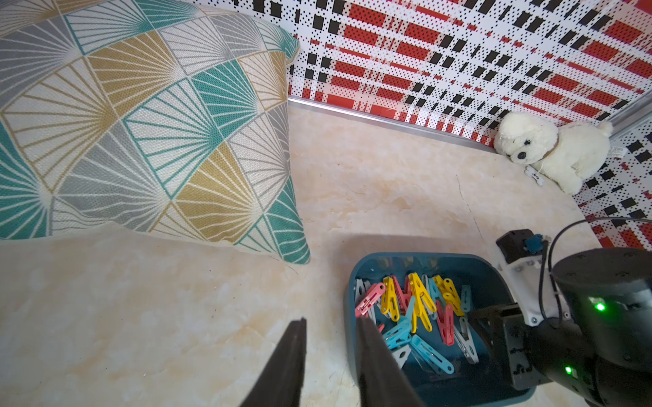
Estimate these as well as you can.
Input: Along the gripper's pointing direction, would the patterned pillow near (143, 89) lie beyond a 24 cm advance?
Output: nope
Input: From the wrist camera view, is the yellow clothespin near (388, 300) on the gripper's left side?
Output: nope
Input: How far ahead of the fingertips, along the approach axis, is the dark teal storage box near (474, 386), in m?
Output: 0.104 m more.
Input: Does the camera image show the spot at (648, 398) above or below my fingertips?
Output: In the camera image, the spot at (648, 398) is below the fingertips.
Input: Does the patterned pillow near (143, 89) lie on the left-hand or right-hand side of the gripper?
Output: Looks like left.
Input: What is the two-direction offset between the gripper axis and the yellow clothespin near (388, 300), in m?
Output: Shift 0.082 m right and 0.173 m down.
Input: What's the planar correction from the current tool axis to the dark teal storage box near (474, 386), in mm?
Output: It's 192 mm right and 256 mm down.
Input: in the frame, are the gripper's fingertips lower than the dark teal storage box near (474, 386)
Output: Nope.
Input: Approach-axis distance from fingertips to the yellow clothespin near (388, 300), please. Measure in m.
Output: 0.165 m forward.
